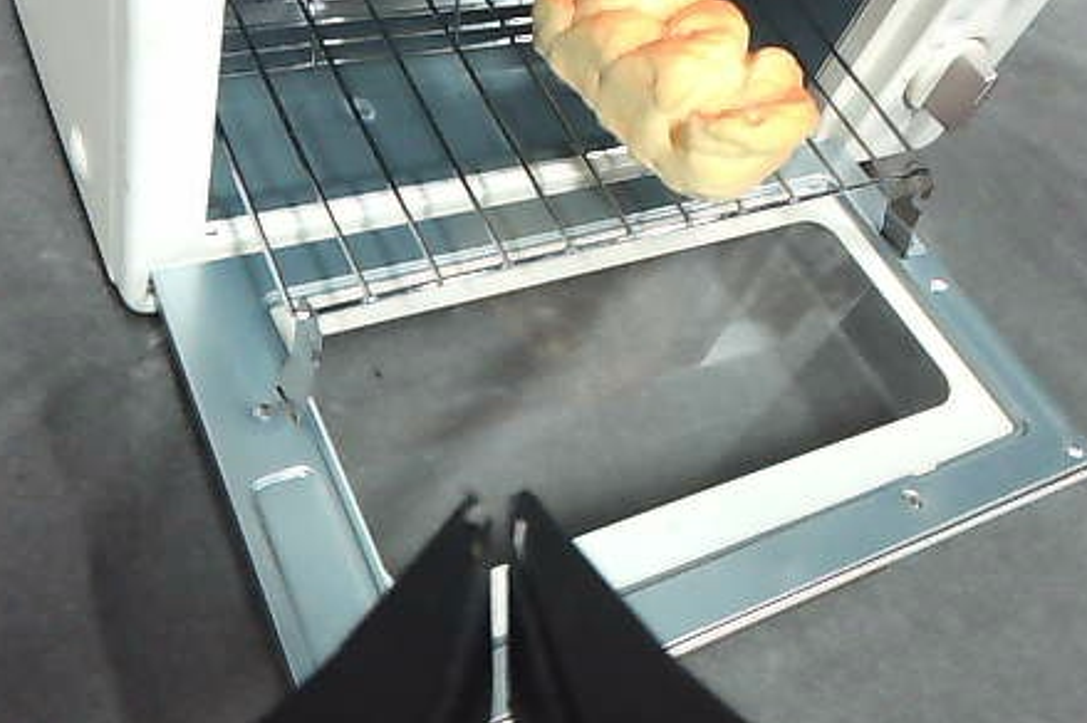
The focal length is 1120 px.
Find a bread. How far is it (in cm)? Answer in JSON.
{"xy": [635, 33], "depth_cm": 36.5}
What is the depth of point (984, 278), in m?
0.514
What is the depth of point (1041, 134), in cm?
59.8
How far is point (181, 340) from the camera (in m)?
0.336
